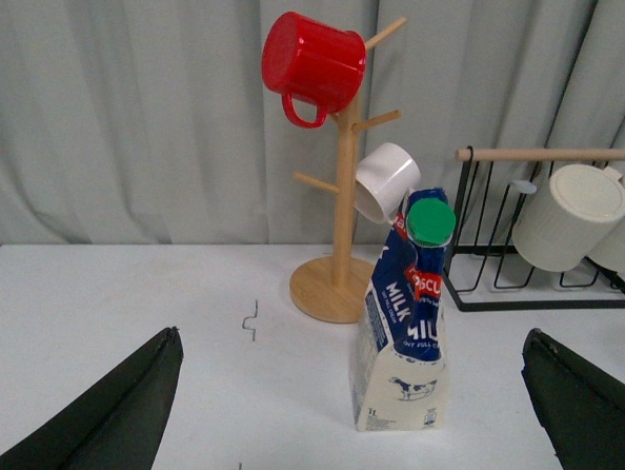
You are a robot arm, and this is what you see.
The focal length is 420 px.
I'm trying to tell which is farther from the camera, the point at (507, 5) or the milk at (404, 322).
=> The point at (507, 5), I'd say.
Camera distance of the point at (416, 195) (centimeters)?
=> Somewhere near 28.9 centimeters.
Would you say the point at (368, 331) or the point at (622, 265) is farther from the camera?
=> That's the point at (622, 265).
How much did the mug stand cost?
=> Can't tell from the photo.
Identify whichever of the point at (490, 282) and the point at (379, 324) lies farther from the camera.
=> The point at (490, 282) sits farther back.
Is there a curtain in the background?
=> Yes, a pale one.
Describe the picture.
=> A milk carton with a green cap stands on a white table in front of a wooden mug tree holding a red mug and a white mug, with a black wire rack holding white cups at the right and a pale curtain behind.
